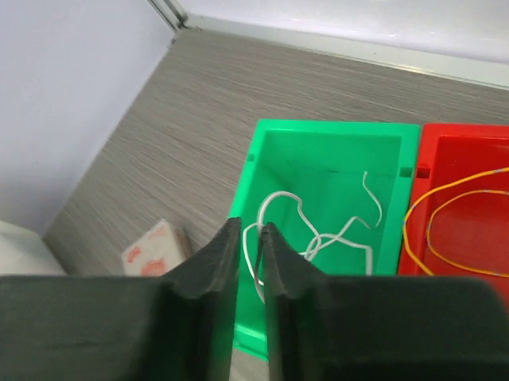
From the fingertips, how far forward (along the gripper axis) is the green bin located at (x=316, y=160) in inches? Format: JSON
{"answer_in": 4.5}
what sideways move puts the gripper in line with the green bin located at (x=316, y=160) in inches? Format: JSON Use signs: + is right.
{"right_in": 2.2}
